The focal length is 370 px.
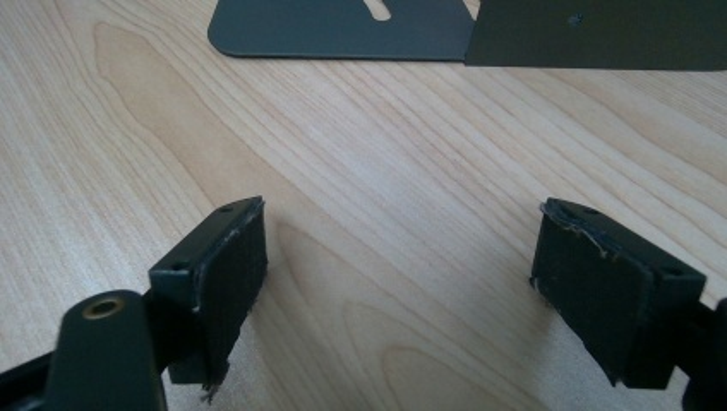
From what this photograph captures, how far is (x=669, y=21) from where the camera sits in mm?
125

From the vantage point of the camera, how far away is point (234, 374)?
9.1 cm

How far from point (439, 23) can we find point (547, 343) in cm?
12.4

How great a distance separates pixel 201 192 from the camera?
0.116 m

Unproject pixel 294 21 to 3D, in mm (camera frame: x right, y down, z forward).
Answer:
(-28, -75, 152)

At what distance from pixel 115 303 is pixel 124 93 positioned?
0.109 meters

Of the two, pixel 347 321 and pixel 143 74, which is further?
pixel 143 74

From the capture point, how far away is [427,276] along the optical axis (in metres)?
0.103

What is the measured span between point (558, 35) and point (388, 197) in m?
0.085

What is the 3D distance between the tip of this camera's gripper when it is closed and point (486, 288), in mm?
32

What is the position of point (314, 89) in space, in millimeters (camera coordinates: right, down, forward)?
(-18, -42, 136)

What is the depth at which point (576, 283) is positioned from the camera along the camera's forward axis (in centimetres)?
7.2

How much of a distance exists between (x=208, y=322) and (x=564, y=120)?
12.7 cm

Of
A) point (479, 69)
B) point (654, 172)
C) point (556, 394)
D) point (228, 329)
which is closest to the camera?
point (228, 329)

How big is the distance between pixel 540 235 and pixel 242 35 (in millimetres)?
132

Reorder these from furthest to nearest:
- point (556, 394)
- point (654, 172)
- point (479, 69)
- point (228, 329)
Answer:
point (479, 69) > point (654, 172) > point (556, 394) > point (228, 329)

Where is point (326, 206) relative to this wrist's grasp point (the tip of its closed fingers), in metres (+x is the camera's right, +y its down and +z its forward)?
(-0.020, -0.006, 0.001)

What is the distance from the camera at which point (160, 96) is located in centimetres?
13.5

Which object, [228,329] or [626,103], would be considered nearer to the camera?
[228,329]

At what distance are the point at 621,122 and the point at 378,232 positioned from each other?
9.5cm

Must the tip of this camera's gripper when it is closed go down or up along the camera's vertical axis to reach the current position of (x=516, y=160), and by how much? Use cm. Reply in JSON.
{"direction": "up", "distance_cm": 2.1}

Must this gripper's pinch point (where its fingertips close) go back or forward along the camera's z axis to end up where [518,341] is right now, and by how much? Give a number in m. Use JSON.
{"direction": "back", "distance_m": 0.018}

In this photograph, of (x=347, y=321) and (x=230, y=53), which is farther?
(x=230, y=53)

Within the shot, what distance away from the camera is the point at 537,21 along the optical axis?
0.410 feet

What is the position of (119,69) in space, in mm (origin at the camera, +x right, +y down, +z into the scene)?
(-94, -52, 142)

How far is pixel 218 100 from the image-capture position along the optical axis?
134 mm

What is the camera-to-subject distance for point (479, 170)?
119 mm
